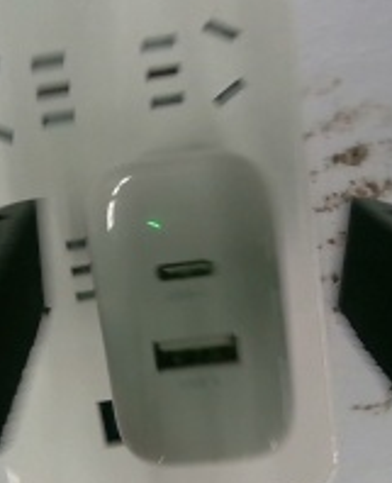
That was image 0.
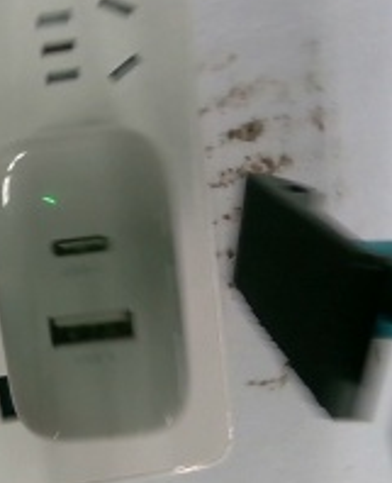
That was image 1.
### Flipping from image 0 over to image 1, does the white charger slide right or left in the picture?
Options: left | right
left

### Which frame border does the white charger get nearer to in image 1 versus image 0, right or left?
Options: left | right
left

